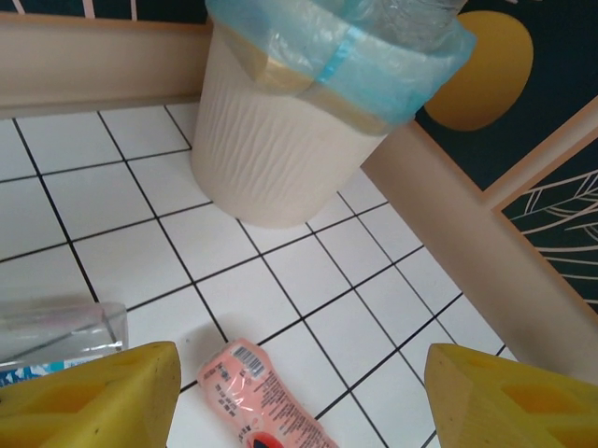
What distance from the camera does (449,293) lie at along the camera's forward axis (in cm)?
60.2

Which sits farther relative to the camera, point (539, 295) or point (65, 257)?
point (539, 295)

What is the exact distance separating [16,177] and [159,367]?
458 mm

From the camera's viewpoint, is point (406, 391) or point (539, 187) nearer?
point (406, 391)

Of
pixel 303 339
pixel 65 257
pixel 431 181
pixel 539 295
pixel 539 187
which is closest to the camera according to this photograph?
pixel 65 257

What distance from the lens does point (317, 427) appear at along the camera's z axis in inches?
13.48

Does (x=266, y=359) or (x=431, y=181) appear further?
(x=431, y=181)

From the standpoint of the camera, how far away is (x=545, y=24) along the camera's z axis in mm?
497

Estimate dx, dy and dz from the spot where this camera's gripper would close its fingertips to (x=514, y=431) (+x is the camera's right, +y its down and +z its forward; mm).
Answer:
(33, -2, -37)

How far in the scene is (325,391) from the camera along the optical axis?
1.388 feet

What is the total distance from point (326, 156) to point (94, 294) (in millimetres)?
288

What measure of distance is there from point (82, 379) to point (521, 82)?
25.16 inches

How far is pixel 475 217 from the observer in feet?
2.083

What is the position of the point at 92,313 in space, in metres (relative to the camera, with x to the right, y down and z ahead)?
(-0.184, 0.078, 0.329)

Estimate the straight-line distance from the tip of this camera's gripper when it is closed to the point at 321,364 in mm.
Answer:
371

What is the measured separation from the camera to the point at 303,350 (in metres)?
0.442

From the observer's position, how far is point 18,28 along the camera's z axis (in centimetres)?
42.7

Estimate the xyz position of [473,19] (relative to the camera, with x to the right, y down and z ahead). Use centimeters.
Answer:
(26.8, -31.6, 55.7)

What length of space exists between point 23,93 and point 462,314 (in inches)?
27.93

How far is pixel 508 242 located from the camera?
0.604 meters

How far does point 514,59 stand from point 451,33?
209 millimetres

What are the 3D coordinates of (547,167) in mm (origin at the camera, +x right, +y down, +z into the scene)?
(368, -86, 539)

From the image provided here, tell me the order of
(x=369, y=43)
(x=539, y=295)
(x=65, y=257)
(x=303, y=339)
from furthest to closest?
(x=539, y=295) > (x=303, y=339) > (x=65, y=257) > (x=369, y=43)

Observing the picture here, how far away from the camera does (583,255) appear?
1.751 ft

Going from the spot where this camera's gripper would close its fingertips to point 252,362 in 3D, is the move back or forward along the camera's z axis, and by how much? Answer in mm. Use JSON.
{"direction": "forward", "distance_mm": 247}

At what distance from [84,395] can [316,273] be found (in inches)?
17.73

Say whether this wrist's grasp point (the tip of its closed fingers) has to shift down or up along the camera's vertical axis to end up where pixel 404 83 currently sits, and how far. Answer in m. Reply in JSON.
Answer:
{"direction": "up", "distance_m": 0.166}
